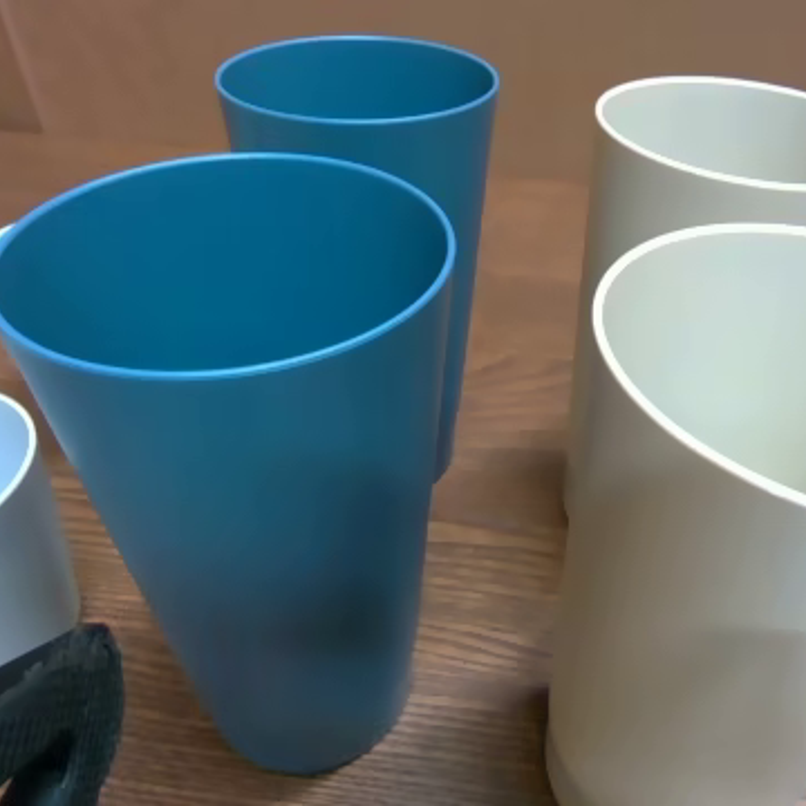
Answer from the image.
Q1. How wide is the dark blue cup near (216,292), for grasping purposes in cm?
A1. 7.6

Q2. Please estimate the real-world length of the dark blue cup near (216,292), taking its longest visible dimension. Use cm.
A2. 13.5

